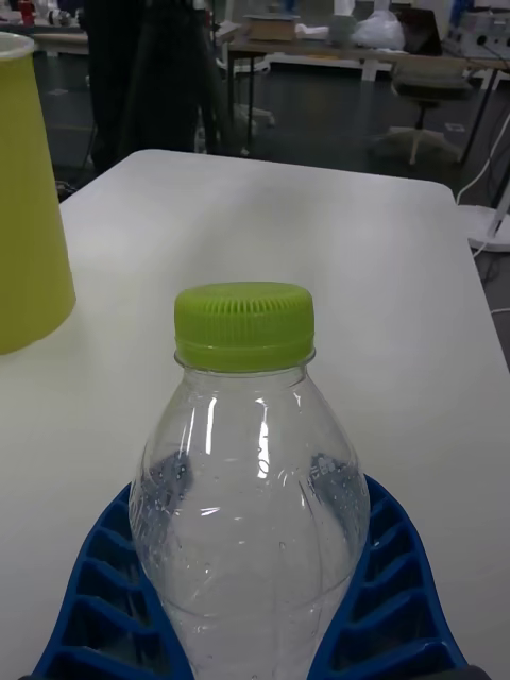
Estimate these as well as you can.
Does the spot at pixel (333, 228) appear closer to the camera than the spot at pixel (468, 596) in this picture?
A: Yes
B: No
B: No

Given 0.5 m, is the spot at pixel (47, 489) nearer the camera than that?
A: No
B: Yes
B: Yes

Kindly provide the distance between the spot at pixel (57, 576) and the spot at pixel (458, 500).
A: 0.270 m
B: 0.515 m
A: 0.270 m

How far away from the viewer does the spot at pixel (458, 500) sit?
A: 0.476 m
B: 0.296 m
B: 0.296 m

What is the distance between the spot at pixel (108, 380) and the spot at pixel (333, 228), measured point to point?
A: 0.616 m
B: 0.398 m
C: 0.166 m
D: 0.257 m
B: 0.398 m

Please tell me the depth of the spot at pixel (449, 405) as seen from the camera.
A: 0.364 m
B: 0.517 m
A: 0.364 m

